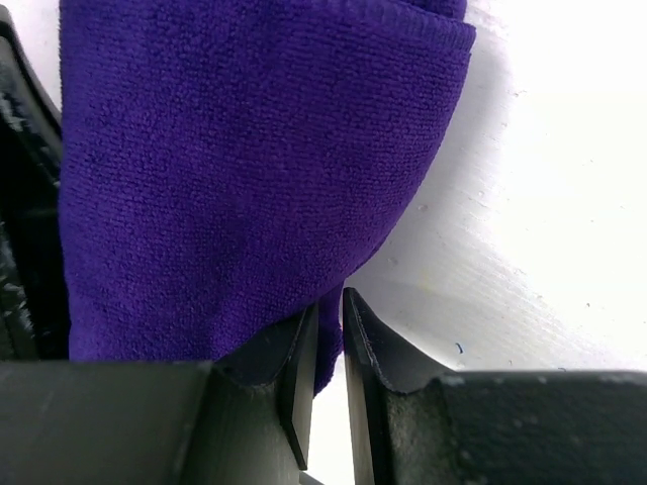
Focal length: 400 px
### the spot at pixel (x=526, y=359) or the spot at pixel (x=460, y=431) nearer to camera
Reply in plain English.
It's the spot at pixel (x=460, y=431).

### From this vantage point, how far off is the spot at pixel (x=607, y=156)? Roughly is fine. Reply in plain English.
The spot at pixel (x=607, y=156) sits about 5 inches away.

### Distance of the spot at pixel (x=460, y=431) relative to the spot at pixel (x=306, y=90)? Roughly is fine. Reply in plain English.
Approximately 3 inches.

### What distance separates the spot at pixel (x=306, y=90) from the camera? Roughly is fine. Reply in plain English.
About 4 inches.

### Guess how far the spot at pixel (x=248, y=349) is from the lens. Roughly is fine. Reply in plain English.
It's 3 inches away.

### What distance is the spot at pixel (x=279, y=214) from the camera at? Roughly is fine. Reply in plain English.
Estimated at 4 inches.

